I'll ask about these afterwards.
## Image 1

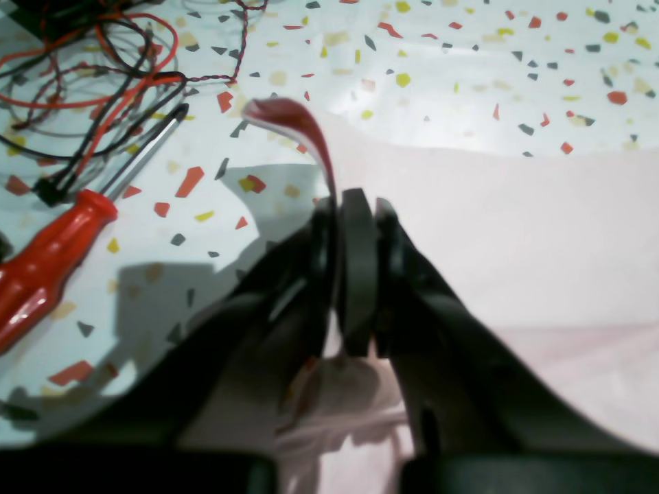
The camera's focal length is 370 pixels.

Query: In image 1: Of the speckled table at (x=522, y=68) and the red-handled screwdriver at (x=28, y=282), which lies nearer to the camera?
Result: red-handled screwdriver
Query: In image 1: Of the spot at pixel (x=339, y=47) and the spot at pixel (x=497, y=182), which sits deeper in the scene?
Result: spot at pixel (x=339, y=47)
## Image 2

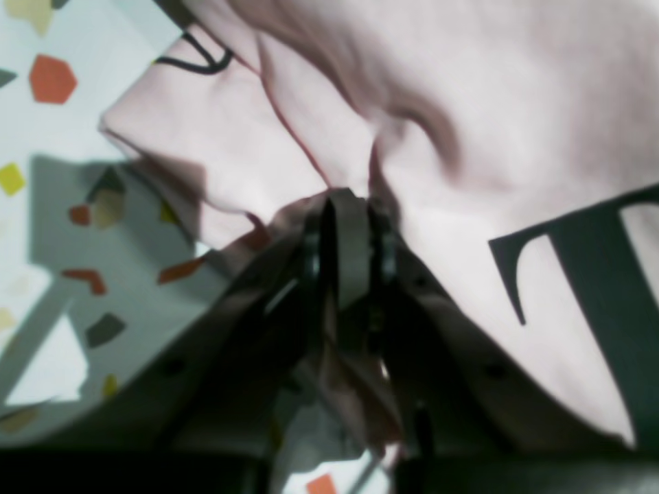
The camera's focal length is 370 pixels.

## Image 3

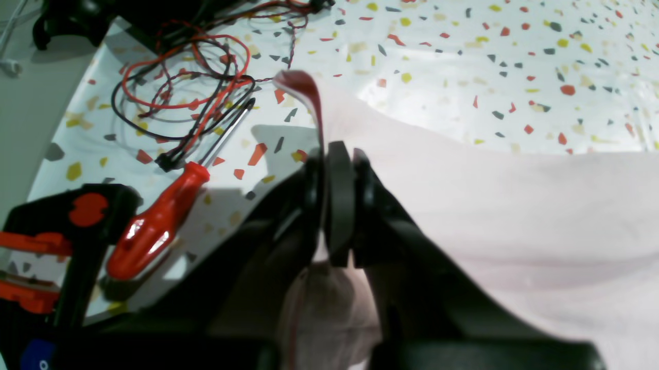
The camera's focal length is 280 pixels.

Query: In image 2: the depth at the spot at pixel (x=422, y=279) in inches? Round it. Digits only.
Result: 3
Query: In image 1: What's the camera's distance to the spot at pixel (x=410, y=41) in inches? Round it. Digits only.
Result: 10
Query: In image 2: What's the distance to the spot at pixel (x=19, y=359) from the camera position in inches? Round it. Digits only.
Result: 4
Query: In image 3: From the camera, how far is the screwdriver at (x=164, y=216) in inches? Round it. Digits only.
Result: 7
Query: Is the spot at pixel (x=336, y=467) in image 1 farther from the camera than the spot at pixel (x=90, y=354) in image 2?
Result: Yes
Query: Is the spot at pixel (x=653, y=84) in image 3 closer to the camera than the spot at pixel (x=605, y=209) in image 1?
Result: No
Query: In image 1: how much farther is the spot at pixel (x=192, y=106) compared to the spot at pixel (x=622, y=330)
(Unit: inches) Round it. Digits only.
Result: 2
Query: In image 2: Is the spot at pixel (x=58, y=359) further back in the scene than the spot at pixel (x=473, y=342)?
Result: Yes
